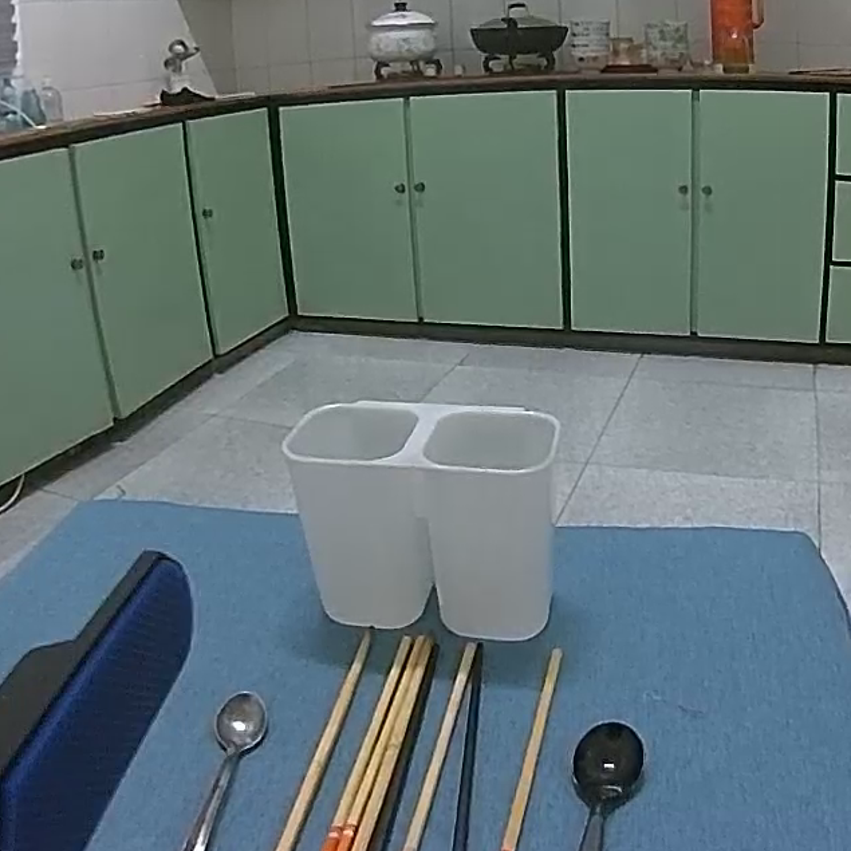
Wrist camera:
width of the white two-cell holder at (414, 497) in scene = 14.1 cm
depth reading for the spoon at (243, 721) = 38.3 cm
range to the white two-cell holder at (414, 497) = 43.2 cm
